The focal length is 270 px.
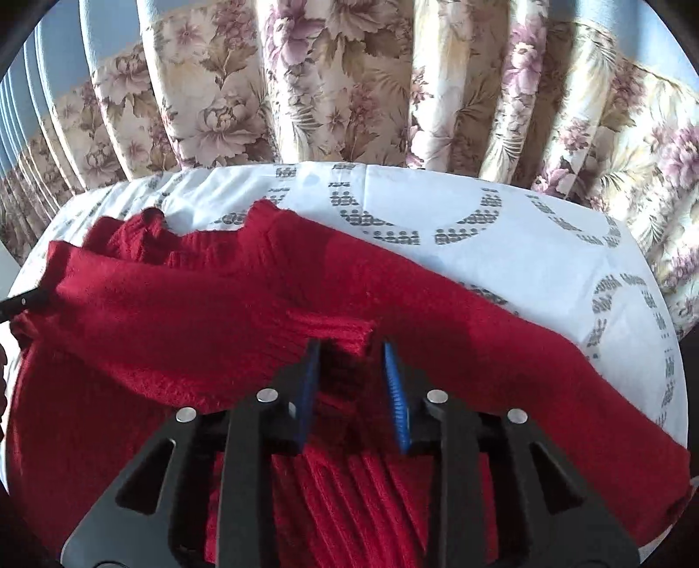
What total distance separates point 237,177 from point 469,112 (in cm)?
36.2

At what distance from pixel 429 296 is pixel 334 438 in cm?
8.8

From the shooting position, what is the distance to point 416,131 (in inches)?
12.41

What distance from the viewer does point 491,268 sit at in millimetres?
169

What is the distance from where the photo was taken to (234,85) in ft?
1.111

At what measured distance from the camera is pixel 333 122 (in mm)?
341

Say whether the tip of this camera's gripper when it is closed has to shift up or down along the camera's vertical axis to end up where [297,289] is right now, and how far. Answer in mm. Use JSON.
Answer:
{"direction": "up", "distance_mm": 31}

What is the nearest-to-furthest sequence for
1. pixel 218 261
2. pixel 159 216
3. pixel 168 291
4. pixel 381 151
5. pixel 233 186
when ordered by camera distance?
pixel 168 291 < pixel 218 261 < pixel 159 216 < pixel 233 186 < pixel 381 151

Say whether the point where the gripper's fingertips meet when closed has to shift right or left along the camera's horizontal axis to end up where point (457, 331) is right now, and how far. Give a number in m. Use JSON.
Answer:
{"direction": "right", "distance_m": 0.054}

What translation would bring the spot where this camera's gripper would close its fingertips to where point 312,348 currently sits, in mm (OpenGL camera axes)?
(-17, 9, 22)

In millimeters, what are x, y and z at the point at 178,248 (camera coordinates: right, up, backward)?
(-137, 25, -183)

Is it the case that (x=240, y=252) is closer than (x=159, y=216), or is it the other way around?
(x=240, y=252)

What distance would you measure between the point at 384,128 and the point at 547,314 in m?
0.412

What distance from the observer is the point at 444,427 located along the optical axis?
0.063 m

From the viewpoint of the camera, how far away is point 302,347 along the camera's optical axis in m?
0.123

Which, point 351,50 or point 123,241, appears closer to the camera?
point 123,241

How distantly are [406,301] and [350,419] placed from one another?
0.222 ft

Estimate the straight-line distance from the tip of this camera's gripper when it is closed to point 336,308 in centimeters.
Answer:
2.6

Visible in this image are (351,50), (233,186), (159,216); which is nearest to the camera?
(159,216)

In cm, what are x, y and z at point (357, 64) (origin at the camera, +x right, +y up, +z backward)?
(1.1, 32.9, -31.4)

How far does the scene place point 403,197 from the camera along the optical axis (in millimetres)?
219

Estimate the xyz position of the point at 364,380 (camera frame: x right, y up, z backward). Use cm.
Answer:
(0.6, -4.4, -11.3)

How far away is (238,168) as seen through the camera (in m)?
0.263

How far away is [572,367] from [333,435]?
0.134 metres

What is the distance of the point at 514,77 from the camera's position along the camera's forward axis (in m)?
0.210

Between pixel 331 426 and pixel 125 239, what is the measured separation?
0.240m
